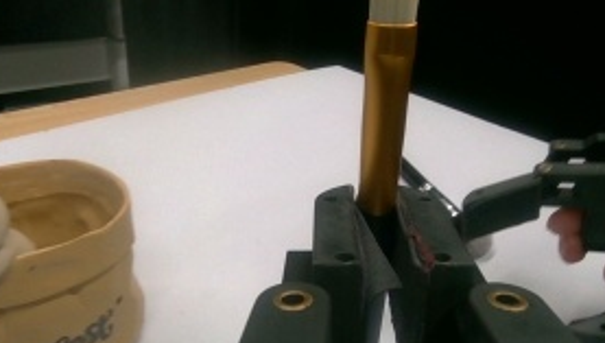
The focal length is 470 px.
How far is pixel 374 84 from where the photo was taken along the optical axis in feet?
0.30

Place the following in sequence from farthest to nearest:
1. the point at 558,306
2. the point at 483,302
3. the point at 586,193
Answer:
1. the point at 558,306
2. the point at 586,193
3. the point at 483,302

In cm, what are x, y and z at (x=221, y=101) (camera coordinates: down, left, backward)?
(-7.2, 8.4, -50.3)

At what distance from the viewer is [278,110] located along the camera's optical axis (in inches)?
19.75

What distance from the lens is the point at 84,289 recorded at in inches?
7.01

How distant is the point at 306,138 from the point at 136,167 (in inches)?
6.16

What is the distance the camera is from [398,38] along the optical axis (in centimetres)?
8.7

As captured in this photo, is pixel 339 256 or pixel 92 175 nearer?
pixel 339 256

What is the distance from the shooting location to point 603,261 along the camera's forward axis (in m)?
0.33

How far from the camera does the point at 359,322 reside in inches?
3.01

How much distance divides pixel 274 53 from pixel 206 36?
934mm

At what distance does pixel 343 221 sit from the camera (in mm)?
92

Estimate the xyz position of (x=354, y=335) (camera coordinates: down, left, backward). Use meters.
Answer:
(0.027, -0.009, -0.077)

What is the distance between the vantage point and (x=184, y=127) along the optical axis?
1.441 feet

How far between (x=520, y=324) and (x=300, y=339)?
0.03 metres

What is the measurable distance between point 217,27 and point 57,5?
87.6 cm

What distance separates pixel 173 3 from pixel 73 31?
24.81 inches

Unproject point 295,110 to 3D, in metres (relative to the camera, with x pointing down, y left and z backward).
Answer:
(-0.064, 0.006, -0.508)

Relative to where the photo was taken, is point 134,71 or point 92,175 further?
point 134,71

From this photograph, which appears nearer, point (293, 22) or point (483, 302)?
point (483, 302)

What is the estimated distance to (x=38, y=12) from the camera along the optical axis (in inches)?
62.71

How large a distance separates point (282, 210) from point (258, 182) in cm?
4.1

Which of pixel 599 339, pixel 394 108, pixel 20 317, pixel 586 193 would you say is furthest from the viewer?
pixel 586 193
